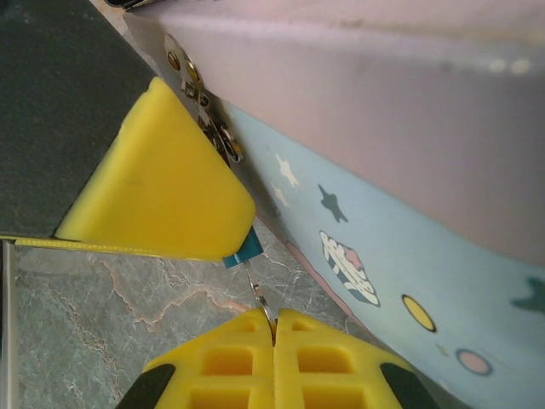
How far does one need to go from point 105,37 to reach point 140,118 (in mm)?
17

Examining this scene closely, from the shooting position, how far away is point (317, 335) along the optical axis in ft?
0.248

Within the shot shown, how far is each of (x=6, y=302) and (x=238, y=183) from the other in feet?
1.208

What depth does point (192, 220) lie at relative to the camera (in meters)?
0.074

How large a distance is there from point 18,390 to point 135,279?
12.9 cm

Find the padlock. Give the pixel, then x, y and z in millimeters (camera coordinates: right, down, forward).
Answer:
[241,250], at (-9, 13, 89)

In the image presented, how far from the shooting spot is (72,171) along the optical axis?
0.060 metres

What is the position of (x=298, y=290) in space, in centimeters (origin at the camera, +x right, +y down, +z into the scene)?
(1.1, 4.4, 16.3)

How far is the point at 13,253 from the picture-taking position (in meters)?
0.371

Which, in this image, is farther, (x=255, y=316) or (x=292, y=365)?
(x=255, y=316)

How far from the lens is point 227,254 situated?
84 mm

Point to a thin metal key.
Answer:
[258,289]

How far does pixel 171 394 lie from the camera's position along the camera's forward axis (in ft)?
0.182

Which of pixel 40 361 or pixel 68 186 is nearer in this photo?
pixel 68 186

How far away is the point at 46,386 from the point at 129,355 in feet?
0.276

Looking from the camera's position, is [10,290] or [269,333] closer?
[269,333]

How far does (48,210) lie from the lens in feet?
0.193

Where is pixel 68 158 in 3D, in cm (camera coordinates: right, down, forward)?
(-3.8, -0.8, 6.0)

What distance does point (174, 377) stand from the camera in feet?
0.198
